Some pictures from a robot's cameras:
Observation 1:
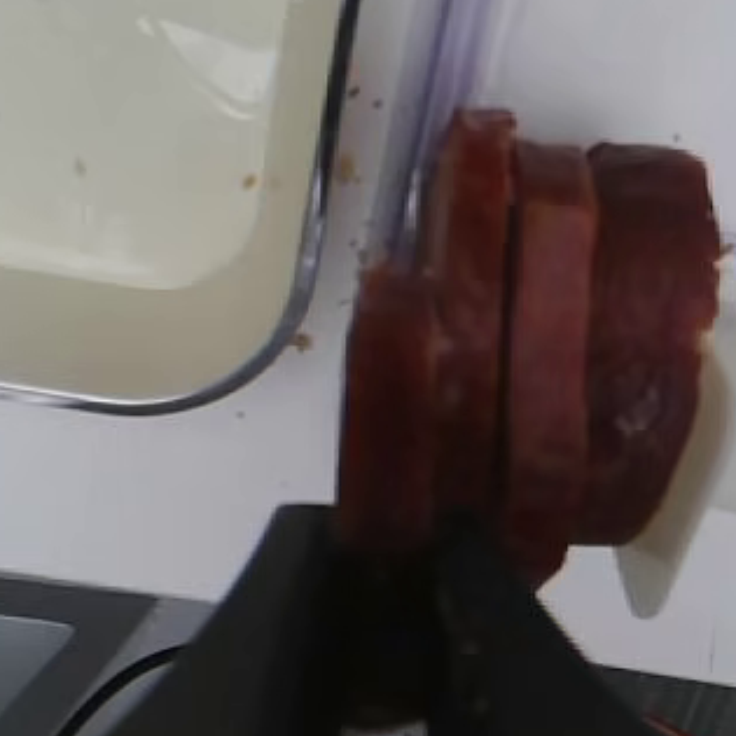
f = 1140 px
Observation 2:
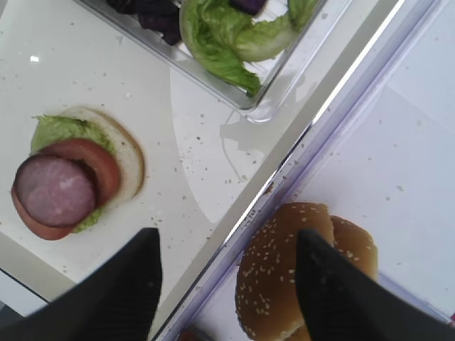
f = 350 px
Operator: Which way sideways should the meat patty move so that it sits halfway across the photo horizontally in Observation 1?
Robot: left
